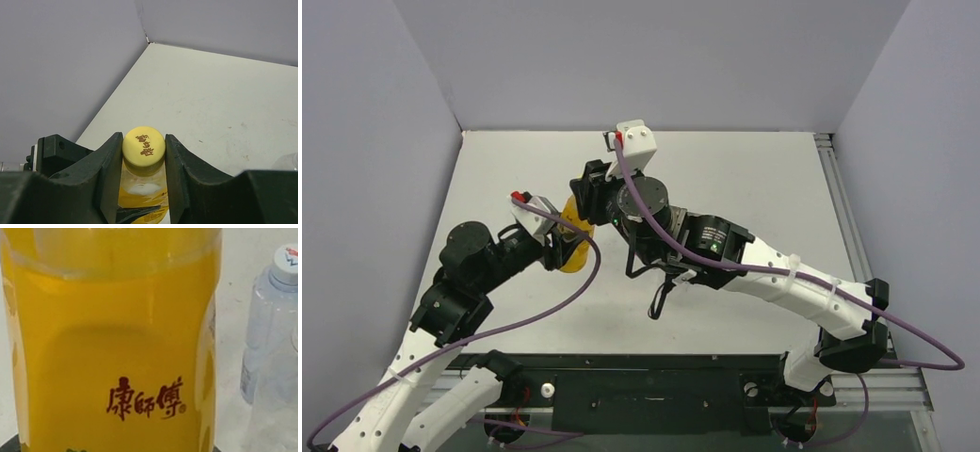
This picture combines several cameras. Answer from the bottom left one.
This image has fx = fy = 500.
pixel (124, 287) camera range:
0.080 m.
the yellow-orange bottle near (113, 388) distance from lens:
0.085 m.
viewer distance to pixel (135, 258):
0.080 m.
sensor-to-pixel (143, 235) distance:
0.081 m.
